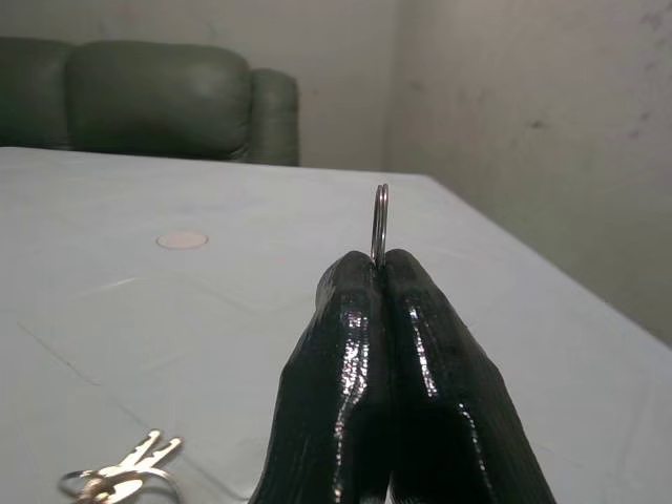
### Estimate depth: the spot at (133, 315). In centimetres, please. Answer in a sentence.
The spot at (133, 315) lies at roughly 30.2 cm from the camera.

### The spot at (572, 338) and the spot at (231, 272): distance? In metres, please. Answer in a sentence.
The spot at (572, 338) and the spot at (231, 272) sit about 0.278 m from each other.

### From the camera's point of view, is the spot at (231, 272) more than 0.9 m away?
no

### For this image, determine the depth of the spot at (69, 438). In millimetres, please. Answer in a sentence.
The range from the camera to the spot at (69, 438) is 198 mm.

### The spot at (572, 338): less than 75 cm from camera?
yes

